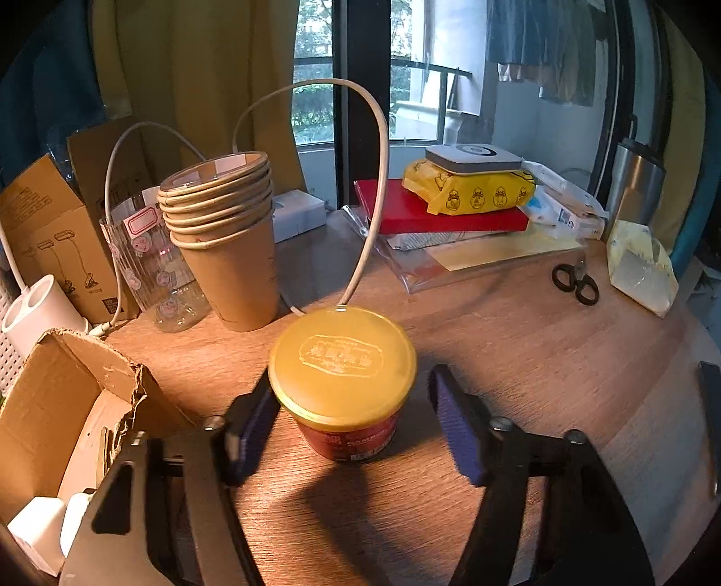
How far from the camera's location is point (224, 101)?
8.45 inches

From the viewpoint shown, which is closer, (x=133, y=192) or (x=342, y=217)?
(x=133, y=192)

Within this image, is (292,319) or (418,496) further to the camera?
(292,319)

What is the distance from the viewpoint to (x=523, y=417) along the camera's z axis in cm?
13.4

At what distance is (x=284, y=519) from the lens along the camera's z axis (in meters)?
0.10

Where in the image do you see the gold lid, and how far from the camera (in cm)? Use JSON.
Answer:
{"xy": [342, 355], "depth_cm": 10.4}

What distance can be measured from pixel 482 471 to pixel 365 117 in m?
0.42

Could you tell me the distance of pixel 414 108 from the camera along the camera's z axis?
1.80 metres

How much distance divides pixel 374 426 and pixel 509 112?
2.34 meters

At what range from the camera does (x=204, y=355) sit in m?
0.18

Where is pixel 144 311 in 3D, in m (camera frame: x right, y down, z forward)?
(-0.166, 0.013, 0.172)

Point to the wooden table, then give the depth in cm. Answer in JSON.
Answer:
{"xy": [518, 343], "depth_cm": 17.6}

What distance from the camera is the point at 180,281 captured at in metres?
0.18

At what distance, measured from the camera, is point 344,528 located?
0.319 feet

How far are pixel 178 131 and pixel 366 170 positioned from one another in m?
0.28

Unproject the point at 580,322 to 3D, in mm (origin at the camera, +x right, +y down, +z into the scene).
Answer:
(196, 24, 185)

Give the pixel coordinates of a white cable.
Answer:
(381, 180)

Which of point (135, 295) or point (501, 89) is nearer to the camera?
point (135, 295)

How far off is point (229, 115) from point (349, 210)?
178 mm

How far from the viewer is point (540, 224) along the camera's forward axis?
10.99 inches
